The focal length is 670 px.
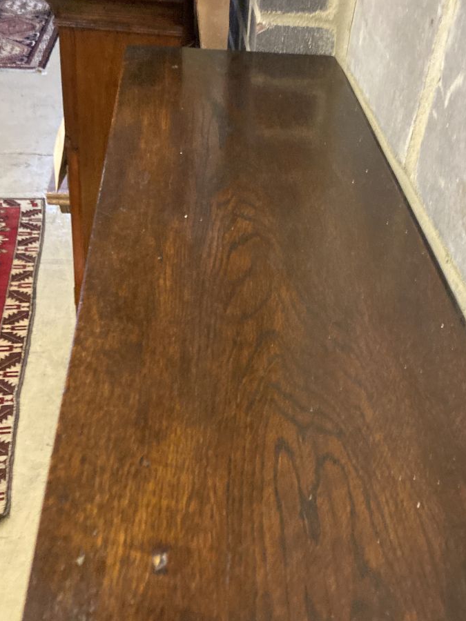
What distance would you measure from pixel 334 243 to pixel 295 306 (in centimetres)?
11

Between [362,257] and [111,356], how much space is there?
257mm

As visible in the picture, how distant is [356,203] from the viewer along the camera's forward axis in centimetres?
70

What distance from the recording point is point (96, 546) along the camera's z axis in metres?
0.38

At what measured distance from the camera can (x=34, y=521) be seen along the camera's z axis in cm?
149

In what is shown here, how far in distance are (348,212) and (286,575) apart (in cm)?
41

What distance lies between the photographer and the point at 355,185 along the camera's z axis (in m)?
0.73

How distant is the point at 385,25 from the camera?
82cm

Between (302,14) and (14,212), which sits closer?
(302,14)

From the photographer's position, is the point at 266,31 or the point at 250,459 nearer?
the point at 250,459

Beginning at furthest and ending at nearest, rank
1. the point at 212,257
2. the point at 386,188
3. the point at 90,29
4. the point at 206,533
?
the point at 90,29, the point at 386,188, the point at 212,257, the point at 206,533

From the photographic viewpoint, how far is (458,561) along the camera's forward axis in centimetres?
39

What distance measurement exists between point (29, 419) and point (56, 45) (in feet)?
9.95

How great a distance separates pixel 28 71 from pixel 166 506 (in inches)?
144

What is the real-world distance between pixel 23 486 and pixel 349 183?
117cm

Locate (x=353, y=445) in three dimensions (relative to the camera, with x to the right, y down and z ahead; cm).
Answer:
(8, 9, 45)

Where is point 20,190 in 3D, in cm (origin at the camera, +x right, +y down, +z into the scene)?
(-83, -47, 265)

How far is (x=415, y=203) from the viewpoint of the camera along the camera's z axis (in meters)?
0.71

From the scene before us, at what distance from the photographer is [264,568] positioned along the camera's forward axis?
373 millimetres

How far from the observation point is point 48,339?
6.48 feet

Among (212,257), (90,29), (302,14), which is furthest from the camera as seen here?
(90,29)

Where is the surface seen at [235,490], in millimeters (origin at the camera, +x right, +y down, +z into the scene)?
(1, 111, 413)

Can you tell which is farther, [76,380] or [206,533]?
[76,380]
